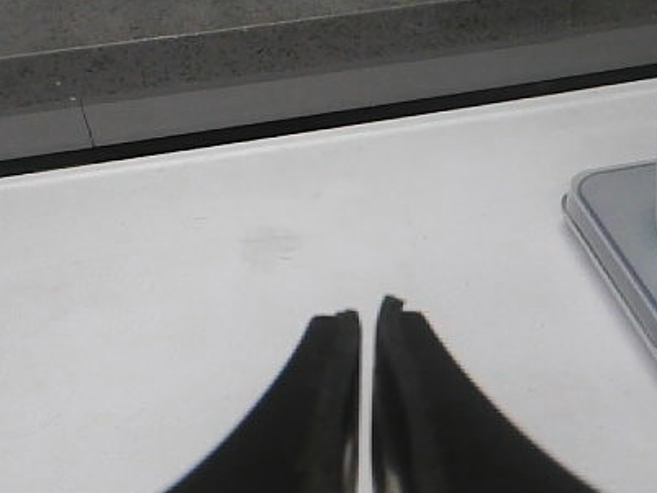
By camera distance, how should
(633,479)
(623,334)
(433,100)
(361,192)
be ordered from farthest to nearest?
(433,100)
(361,192)
(623,334)
(633,479)

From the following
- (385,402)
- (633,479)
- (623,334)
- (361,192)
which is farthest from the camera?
(361,192)

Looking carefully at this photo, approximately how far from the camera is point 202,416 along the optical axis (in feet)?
1.396

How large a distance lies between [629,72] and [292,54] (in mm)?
287

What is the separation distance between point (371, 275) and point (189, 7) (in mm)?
254

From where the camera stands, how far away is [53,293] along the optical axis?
50.6 cm

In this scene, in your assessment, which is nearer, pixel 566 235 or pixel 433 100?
pixel 566 235

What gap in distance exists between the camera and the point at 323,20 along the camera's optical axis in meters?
0.563

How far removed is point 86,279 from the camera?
0.514 meters

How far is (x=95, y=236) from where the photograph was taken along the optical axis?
21.49 inches

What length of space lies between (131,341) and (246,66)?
21.9 centimetres

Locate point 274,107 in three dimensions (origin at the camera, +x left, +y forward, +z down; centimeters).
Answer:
(4.2, 61.5, -10.7)

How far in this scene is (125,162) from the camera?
611mm

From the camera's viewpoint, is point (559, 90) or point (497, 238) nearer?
point (497, 238)

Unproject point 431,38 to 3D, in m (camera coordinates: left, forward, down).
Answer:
(-0.076, 0.583, -0.154)

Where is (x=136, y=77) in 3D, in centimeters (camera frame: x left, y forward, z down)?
(13.6, 57.2, -12.0)

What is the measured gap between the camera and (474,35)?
58.7cm

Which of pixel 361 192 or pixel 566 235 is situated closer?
pixel 566 235

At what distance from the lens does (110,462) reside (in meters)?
0.410

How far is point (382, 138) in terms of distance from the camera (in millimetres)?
610

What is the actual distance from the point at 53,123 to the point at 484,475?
0.576 m

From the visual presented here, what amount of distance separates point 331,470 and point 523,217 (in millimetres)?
468

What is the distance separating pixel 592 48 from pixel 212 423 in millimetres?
420
